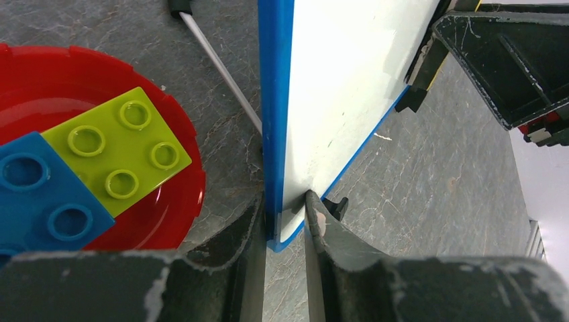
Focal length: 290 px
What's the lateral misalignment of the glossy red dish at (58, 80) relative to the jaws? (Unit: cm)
Left by 8.2 centimetres

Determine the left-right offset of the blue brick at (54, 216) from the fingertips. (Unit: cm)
Left by 5.7 centimetres

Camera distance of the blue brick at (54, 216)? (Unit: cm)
7.1 centimetres

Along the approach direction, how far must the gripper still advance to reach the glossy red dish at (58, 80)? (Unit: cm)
0.9 centimetres

